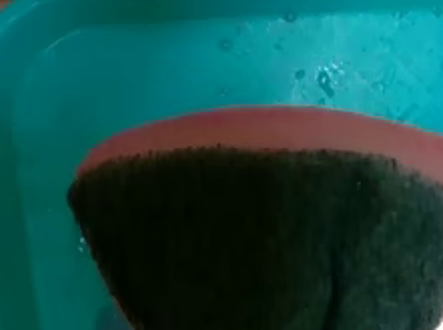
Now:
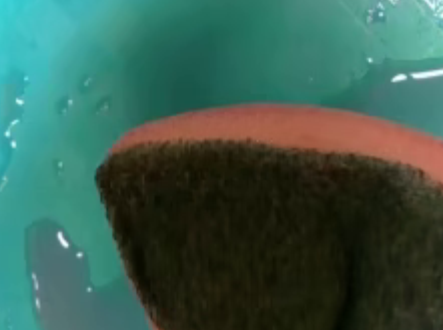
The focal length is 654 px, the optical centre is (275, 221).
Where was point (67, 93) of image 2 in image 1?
hidden
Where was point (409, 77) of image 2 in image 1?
hidden
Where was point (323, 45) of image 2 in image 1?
hidden
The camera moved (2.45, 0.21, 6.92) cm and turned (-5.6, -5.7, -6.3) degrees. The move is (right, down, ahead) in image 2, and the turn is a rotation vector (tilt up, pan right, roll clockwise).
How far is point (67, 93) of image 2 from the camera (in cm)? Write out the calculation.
In image 1: hidden, so can't triangulate
Depth by eye ≈ 16.6 cm
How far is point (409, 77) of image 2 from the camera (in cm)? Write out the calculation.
In image 1: hidden, so can't triangulate
Depth by eye ≈ 16.0 cm
